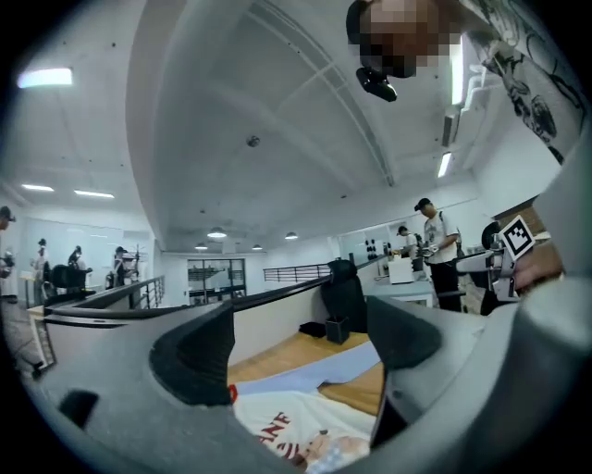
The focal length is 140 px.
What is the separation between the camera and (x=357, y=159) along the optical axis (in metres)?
3.375

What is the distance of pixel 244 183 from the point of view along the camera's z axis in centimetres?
371.0

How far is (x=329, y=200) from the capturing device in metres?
5.534

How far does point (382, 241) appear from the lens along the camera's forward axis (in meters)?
4.909

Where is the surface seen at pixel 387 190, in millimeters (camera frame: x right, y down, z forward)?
(3138, -1586, 4503)

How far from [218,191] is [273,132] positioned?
245.2 cm

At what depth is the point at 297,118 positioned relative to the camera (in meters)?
2.121

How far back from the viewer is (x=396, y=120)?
1.968 meters

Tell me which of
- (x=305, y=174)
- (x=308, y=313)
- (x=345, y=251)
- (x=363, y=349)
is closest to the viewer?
(x=363, y=349)

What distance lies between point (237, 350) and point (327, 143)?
356.3 cm

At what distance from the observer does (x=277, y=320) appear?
663 mm

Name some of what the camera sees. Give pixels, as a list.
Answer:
- shirt (296, 430)

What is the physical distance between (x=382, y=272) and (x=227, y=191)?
15.355 feet

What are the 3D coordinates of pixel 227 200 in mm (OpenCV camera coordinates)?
(-2464, -1106, 4248)

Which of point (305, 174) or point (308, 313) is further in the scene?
point (305, 174)

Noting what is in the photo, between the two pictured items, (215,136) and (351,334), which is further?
(215,136)

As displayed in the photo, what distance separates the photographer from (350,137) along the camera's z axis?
263.4cm

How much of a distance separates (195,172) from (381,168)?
494.7cm
